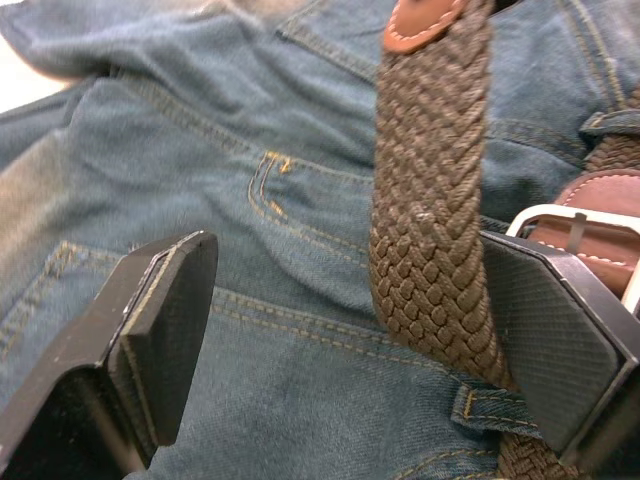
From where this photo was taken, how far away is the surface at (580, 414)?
0.063 meters
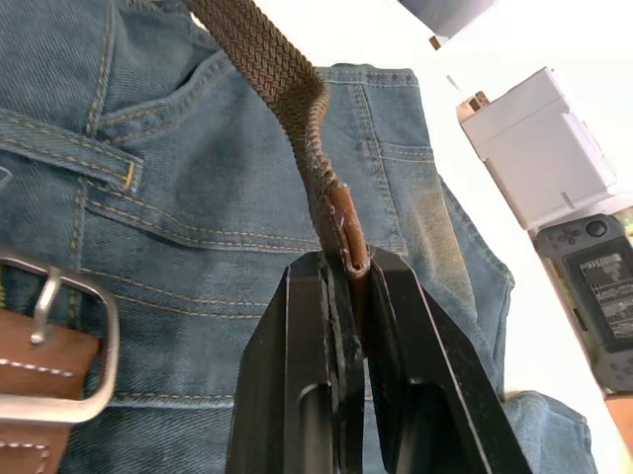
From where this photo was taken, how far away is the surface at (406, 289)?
0.072 meters
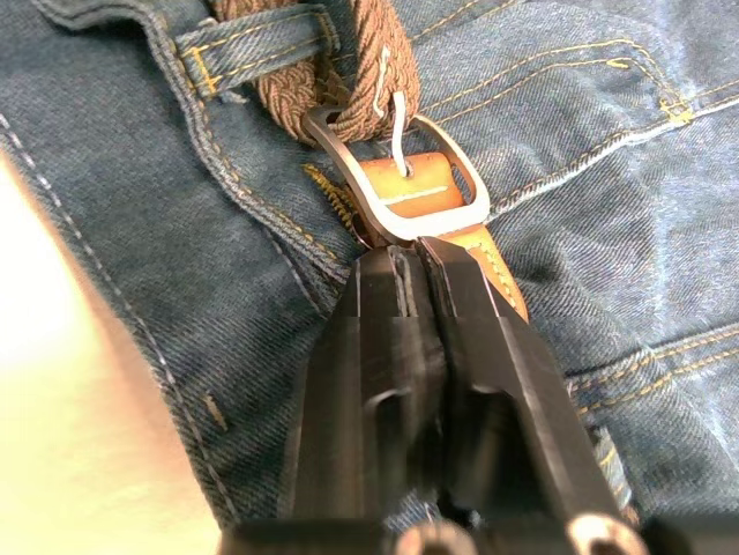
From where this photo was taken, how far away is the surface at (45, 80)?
0.097 meters
